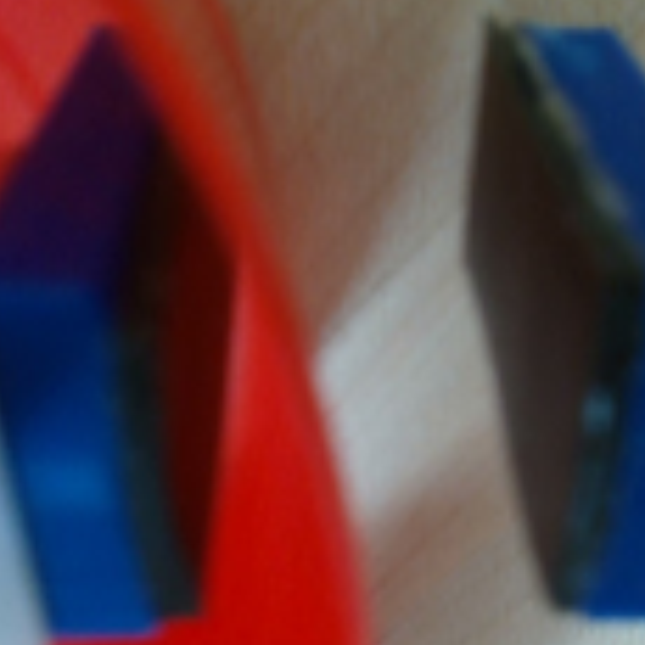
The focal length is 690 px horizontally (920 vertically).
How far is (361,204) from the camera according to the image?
7.6 centimetres

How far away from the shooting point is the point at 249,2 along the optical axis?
0.227 ft

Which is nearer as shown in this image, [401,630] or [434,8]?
[434,8]

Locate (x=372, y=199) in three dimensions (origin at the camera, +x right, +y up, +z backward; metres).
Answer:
(0.006, 0.010, -0.076)

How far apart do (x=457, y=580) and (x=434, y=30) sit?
5.5cm

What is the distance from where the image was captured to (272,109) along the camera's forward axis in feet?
0.239

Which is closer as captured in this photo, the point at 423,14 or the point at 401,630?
the point at 423,14

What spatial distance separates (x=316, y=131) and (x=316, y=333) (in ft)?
0.061

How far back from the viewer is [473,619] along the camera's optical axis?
9.7 cm

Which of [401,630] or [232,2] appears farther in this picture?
[401,630]

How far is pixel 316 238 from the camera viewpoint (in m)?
0.078

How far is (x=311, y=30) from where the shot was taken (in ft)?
0.229

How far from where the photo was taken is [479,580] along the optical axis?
0.094 metres

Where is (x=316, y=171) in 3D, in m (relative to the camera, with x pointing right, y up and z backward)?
(-0.001, 0.012, -0.075)

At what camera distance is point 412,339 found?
8.2 centimetres

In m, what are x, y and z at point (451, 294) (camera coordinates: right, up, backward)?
(0.015, 0.002, -0.079)

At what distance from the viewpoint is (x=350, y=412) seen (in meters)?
0.086

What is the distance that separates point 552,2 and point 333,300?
3.3 cm

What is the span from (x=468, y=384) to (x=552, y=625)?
0.107 ft
